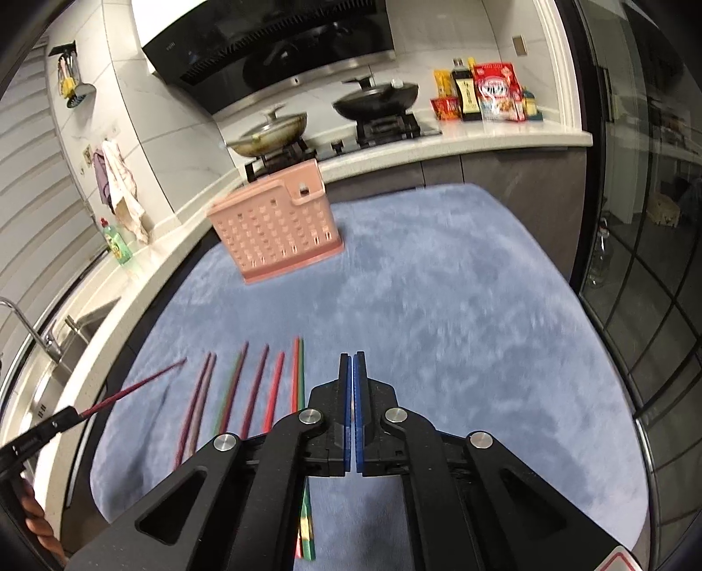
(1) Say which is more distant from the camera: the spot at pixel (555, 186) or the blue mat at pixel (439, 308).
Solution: the spot at pixel (555, 186)
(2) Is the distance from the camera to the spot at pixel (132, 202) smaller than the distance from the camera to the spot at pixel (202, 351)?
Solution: nope
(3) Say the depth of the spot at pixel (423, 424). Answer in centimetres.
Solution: 7.3 cm
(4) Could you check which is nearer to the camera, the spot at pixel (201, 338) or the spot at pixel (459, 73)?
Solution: the spot at pixel (201, 338)
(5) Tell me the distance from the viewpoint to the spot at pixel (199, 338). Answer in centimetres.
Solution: 37.5 cm
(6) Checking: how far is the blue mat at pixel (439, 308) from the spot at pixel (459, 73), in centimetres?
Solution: 97.7 cm
